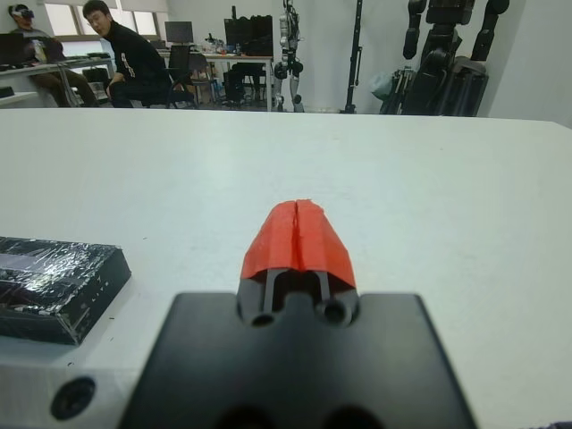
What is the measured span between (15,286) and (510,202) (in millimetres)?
385

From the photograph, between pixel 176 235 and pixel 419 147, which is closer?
pixel 176 235

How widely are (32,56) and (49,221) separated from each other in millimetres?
2484

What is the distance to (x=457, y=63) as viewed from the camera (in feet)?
5.935

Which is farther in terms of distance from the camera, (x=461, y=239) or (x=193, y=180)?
(x=193, y=180)

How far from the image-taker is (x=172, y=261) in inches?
7.34

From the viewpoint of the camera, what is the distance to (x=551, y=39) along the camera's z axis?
1.269 meters

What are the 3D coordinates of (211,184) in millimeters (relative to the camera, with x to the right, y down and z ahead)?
(-91, -51, 292)

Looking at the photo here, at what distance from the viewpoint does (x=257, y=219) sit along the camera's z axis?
233 mm

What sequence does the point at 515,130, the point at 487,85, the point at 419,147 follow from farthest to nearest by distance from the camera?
the point at 487,85 → the point at 515,130 → the point at 419,147

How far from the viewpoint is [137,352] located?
13.1 centimetres

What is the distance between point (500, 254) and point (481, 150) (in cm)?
27.0

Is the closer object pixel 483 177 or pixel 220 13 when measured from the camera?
pixel 483 177

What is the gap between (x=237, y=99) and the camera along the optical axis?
2.803 meters

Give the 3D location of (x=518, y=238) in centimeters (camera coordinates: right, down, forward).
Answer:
(17.9, 0.5, 21.1)

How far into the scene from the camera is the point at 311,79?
2.295 m

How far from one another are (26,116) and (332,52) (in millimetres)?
2181

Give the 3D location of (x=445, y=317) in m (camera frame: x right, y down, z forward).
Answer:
(0.084, 0.048, 0.148)

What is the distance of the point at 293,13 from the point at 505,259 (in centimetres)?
225.1

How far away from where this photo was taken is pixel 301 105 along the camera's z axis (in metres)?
2.227

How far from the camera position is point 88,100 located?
226.8cm

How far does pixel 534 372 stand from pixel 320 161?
0.289m

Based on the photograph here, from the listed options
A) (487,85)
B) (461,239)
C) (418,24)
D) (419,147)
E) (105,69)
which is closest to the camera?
(461,239)
